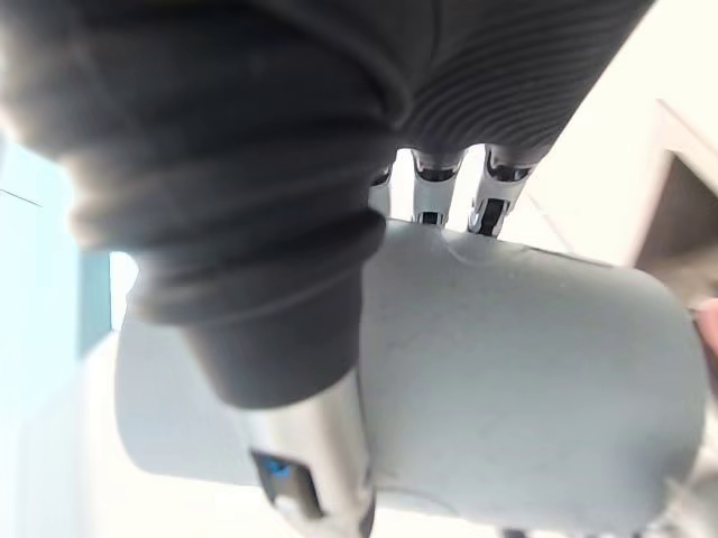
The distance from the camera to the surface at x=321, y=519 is 8.0 cm.
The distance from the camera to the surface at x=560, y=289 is 10.3 cm.
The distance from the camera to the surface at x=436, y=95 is 7.1 cm.
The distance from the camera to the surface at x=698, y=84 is 16.0 cm.
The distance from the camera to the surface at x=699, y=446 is 9.4 cm.
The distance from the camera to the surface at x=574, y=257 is 11.0 cm.
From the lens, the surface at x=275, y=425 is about 6.8 cm away.
